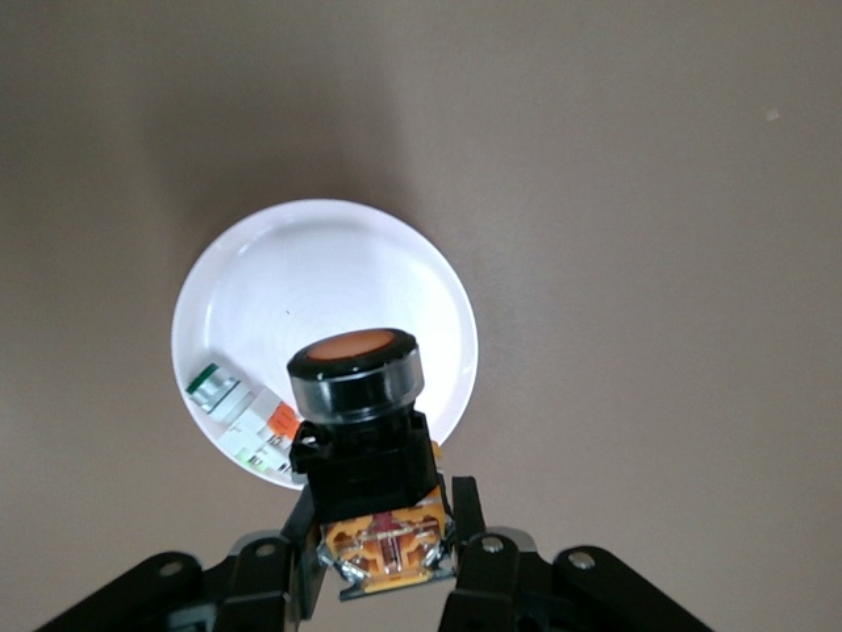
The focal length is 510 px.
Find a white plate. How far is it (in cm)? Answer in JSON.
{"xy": [308, 270], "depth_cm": 31.1}
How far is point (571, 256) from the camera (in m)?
0.321
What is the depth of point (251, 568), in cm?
10.9
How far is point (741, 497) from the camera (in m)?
0.363
